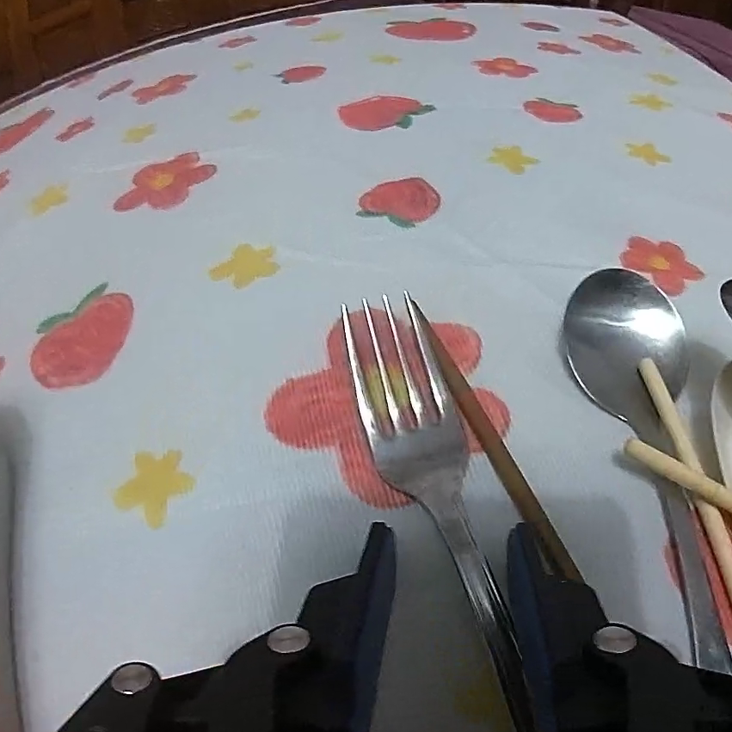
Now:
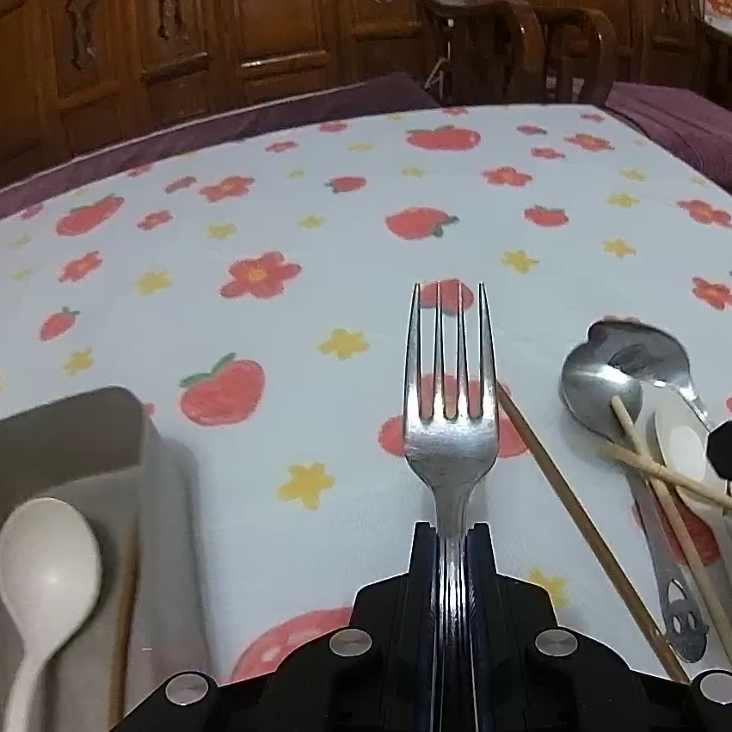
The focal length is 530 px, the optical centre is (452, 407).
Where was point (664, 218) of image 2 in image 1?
[702, 127]
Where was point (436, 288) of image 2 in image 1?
[389, 190]
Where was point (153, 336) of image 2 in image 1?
[28, 266]
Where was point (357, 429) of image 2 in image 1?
[237, 393]
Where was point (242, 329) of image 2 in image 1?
[125, 250]
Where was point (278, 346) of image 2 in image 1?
[161, 271]
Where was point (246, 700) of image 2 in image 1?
on the gripper
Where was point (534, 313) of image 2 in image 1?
[527, 226]
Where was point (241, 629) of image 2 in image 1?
[59, 700]
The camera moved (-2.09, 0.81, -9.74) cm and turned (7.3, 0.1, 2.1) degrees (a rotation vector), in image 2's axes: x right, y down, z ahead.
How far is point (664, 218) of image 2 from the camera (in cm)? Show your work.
Match in image 1: (702, 127)
Lens distortion: too large to triangulate
Depth ≈ 40.7 cm
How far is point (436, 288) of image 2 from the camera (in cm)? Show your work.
Match in image 1: (389, 190)
Lens distortion: too large to triangulate
Depth ≈ 32.5 cm
